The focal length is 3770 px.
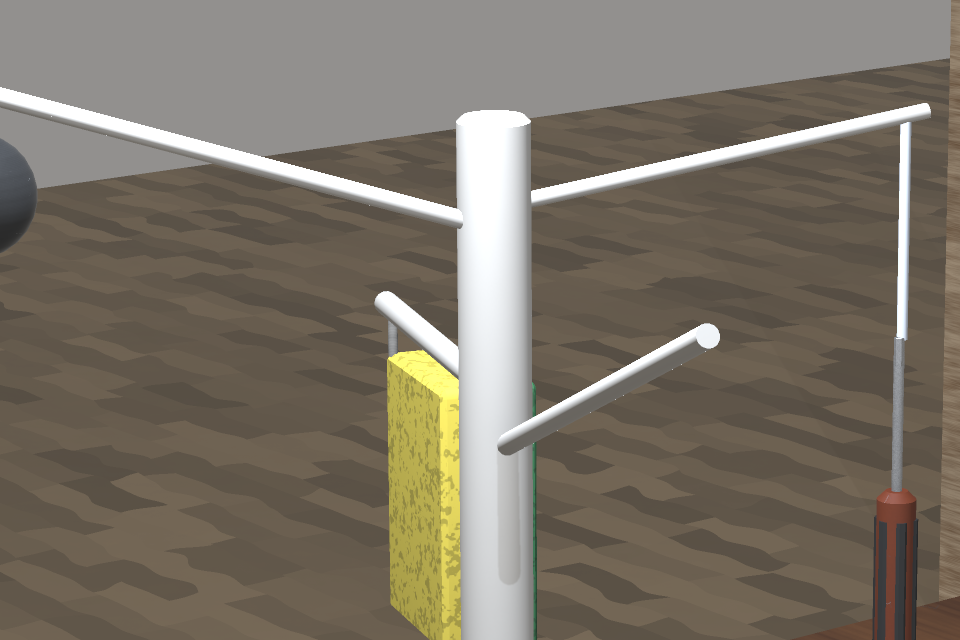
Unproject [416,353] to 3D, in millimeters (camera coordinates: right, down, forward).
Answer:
(-23, 12, 1366)

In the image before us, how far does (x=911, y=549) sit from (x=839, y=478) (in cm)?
280.3

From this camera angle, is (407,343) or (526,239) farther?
(407,343)

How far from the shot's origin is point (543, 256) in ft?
17.147

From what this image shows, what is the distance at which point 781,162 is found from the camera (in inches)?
231.46

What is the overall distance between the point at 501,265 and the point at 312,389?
10.763ft

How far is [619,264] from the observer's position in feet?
16.970

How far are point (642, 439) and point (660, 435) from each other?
2.7cm

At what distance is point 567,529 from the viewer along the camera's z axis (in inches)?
154.73

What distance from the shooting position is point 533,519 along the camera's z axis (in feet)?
4.375

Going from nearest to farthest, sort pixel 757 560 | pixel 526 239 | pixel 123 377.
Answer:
pixel 526 239 → pixel 757 560 → pixel 123 377

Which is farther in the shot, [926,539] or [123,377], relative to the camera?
[123,377]

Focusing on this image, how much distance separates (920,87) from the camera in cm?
653.4

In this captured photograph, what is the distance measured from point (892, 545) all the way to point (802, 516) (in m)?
2.662

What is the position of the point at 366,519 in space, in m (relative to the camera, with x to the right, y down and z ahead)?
(-0.119, 0.210, 3.972)

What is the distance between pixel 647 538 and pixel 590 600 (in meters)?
0.220

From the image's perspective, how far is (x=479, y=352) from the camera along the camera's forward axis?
124.8cm

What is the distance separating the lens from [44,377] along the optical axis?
15.029 feet

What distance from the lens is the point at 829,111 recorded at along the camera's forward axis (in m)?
6.313

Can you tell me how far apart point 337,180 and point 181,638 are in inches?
94.41

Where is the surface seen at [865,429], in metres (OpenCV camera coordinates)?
(0.440, 0.125, 4.312)

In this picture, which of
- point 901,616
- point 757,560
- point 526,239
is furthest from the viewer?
point 757,560
